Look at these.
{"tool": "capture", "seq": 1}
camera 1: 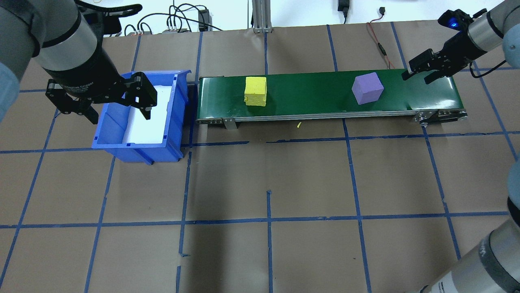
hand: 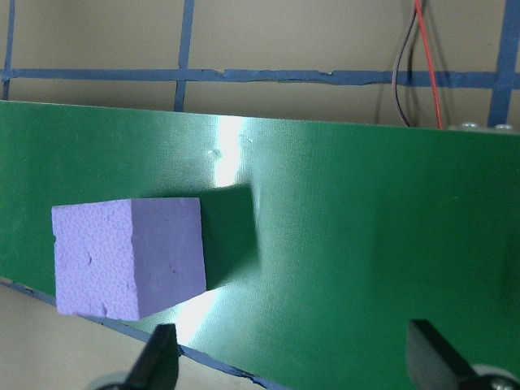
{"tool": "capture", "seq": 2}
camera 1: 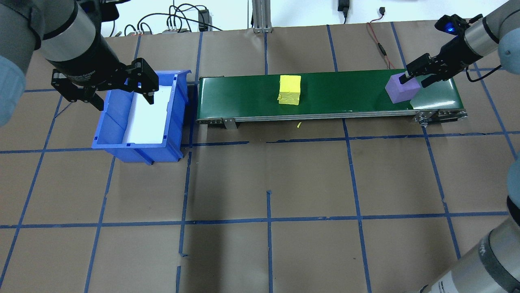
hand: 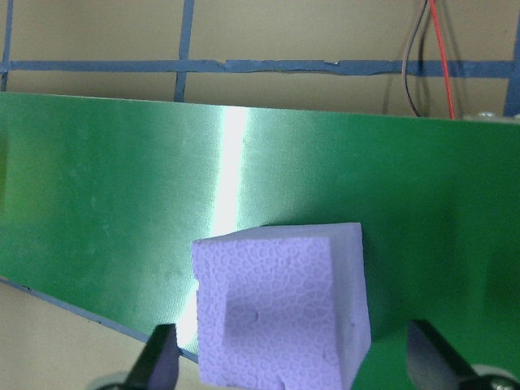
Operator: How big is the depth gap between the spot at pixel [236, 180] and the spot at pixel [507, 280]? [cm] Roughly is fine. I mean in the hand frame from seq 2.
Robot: 5 centimeters.
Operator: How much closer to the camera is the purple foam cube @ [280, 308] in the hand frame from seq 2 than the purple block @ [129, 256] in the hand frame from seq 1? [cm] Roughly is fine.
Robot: 4 centimeters.
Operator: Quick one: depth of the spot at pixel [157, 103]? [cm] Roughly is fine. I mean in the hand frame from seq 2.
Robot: 23 centimeters.
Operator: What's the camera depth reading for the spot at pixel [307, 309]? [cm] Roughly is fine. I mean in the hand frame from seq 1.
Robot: 21 centimeters.
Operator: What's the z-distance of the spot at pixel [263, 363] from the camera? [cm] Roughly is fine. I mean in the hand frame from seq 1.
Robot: 22 centimeters.
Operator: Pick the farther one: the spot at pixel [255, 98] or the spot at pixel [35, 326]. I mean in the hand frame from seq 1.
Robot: The spot at pixel [35, 326].
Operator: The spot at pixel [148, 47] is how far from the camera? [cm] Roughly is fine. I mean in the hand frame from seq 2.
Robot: 32 centimeters.
